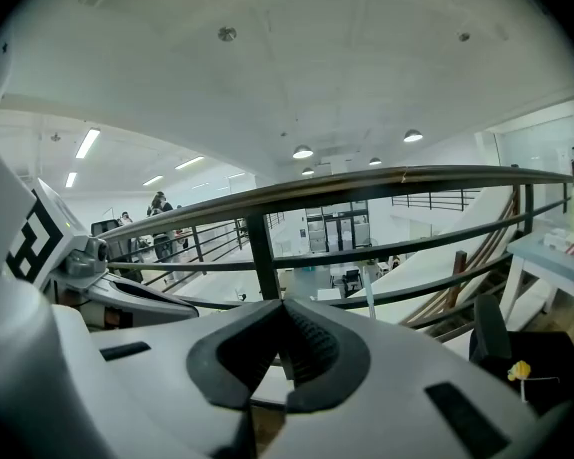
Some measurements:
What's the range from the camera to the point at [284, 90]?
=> Depth: 253.8 cm.
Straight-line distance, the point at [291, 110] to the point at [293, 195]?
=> Close to 387.4 cm.
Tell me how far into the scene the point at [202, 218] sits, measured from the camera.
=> Depth: 47.2 cm.
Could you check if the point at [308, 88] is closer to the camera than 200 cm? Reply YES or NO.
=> NO
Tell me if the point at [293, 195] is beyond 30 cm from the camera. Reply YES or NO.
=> YES
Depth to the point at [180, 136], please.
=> 174.4 cm or so.
